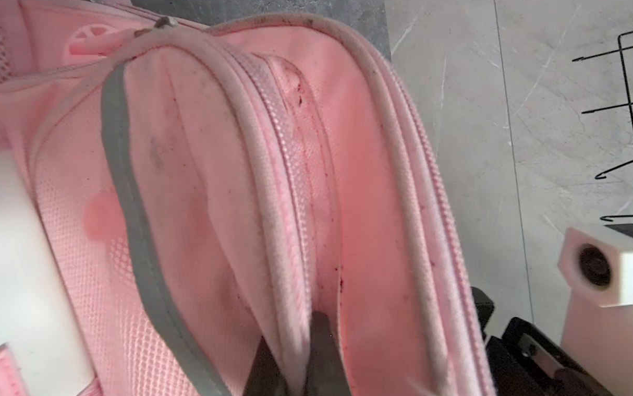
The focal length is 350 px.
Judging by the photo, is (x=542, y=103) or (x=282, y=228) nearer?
(x=282, y=228)

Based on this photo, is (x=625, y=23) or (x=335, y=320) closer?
(x=335, y=320)

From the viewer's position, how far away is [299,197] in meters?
0.084

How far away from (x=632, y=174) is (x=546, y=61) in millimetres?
202

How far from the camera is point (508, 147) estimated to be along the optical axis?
2.115 feet

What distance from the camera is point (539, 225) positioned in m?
0.651

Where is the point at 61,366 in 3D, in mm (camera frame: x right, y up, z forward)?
(-94, -56, 133)

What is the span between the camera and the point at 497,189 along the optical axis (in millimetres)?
673

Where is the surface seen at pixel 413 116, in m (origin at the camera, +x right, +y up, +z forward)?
(0.026, 0.021, 0.094)

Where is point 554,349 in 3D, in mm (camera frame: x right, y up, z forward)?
(143, -83, 237)

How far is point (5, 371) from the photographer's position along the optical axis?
12.0 cm

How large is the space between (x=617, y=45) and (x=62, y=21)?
0.697 metres

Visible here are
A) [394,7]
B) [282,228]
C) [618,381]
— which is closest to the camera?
[282,228]

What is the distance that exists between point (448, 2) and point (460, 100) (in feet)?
0.578

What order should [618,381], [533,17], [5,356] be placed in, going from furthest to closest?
[533,17] → [618,381] → [5,356]

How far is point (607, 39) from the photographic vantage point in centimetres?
52.6

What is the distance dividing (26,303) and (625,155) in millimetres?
722

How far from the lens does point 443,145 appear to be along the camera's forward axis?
70.6cm

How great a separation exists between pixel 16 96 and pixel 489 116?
0.686 metres

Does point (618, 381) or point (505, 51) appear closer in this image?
point (618, 381)

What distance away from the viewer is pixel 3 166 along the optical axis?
0.120 metres

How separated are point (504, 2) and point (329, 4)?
32.7 cm

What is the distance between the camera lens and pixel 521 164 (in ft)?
2.100
